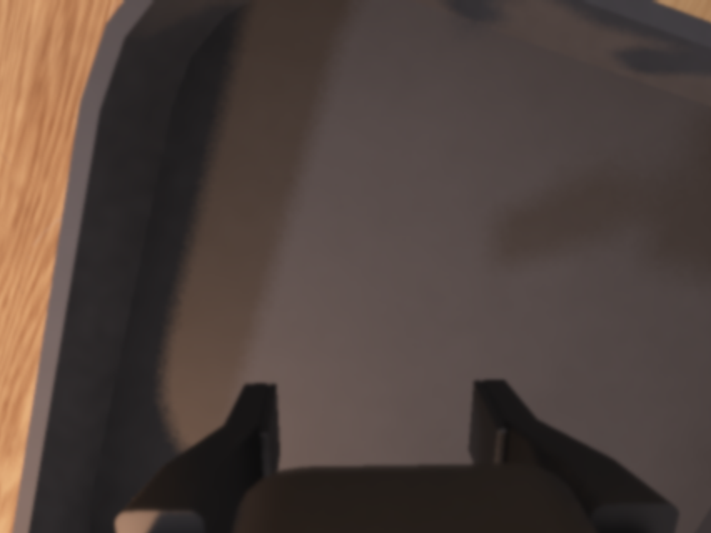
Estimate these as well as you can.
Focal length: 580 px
Query: I need to line up with the bin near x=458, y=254. How far sideways?
Result: 1.5 in right
Query: I need to line up with point x=152, y=428. How far sideways?
Result: 3.5 in left
Query: I need to line up with point x=444, y=216. How far sideways?
Result: 1.3 in right
